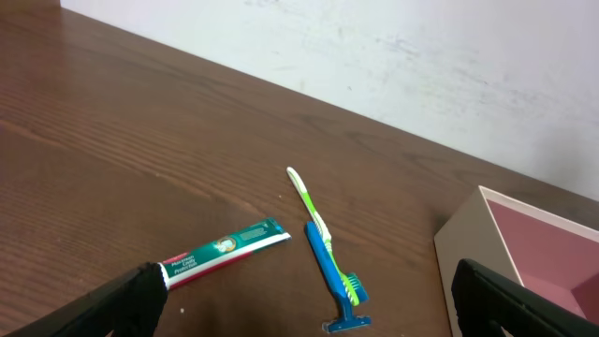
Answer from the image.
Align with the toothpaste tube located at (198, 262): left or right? left
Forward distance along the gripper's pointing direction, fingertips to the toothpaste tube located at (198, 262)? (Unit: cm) 11.1 centimeters
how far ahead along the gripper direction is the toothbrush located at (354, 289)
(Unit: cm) 12.6 centimeters
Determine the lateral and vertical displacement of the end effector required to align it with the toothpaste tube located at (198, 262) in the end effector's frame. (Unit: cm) left 8.1 centimeters / down 9.9 centimeters
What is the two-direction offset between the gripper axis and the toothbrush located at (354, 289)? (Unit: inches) right 1.9 inches / down 5.7 inches
